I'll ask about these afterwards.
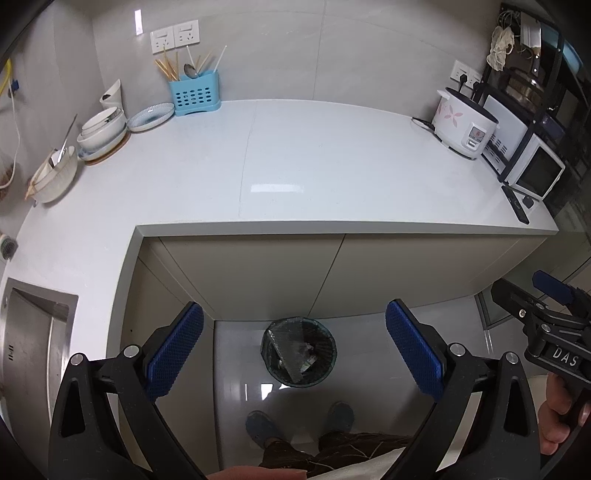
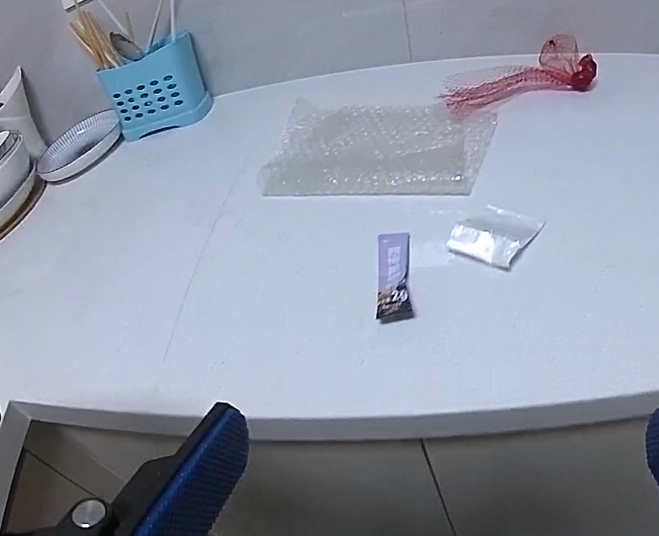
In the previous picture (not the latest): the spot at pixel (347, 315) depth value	102.9 cm
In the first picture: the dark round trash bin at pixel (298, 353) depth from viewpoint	91.1 cm
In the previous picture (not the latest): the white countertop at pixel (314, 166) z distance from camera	46.5 cm
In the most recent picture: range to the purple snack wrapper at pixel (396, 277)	39.4 cm
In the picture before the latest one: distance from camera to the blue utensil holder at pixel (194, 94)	55.2 cm
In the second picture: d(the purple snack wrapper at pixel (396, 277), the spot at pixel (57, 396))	33.8 cm
